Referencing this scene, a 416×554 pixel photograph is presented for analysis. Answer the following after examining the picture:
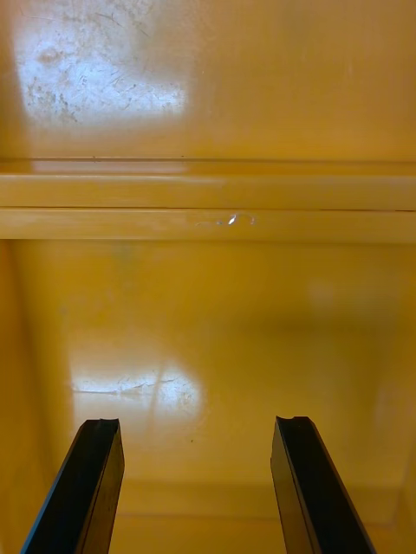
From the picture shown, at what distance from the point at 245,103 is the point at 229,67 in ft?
0.071

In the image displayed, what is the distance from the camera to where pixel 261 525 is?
299 mm

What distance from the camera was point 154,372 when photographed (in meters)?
0.258

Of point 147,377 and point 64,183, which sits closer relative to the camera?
point 64,183

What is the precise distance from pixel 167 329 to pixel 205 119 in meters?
0.142

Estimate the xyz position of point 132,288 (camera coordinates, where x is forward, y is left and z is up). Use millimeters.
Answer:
(237, 47, -14)

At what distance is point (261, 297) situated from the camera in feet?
0.770

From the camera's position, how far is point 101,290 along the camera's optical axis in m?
0.238

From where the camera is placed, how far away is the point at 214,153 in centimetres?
20.7

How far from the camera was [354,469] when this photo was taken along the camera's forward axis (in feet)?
0.918

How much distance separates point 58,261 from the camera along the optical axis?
23.3cm

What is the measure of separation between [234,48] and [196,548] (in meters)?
0.381

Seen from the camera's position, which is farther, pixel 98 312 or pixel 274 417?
pixel 274 417

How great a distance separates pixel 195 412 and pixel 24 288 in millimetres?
159

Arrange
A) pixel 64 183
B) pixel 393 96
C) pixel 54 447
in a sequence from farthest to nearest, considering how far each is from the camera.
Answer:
pixel 54 447, pixel 393 96, pixel 64 183

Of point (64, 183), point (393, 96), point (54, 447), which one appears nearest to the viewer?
point (64, 183)

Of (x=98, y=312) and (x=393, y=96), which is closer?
(x=393, y=96)

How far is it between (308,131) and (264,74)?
0.041 metres

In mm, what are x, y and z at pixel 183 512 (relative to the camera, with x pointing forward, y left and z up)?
(303, 15, -220)

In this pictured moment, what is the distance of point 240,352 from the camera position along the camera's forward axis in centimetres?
24.9

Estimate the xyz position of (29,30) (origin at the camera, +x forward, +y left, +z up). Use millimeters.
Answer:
(190, 96, 134)

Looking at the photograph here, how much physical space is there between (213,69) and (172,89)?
0.084 ft

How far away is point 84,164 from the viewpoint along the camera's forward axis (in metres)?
0.207
